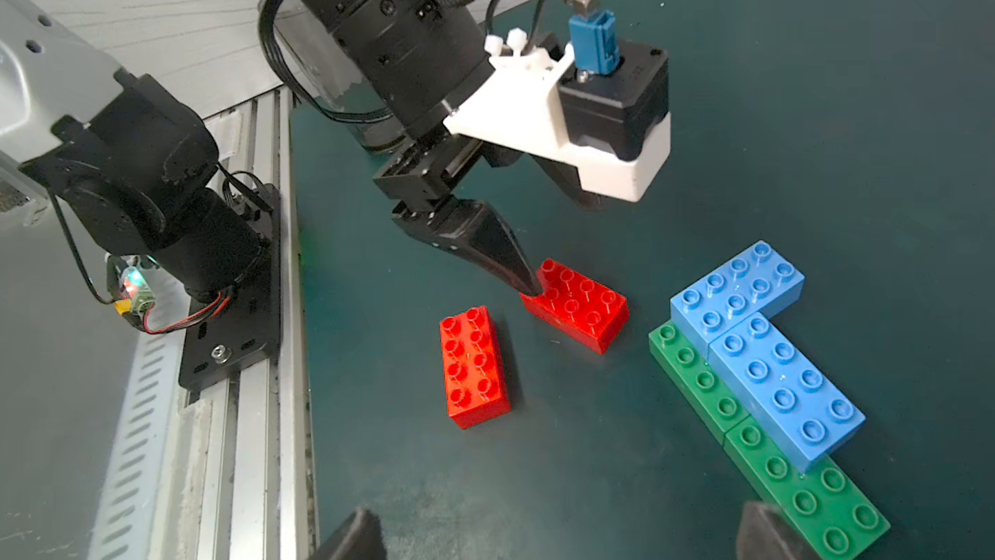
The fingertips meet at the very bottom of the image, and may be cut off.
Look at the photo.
[INFO] the green building block at (687,371) depth along approach from the fingertips: 147mm
[INFO] the blue brick at (802,411) side relative to gripper (left/right): right
[INFO] approach-axis distance from the gripper tips to the blue brick at (802,411): 105mm
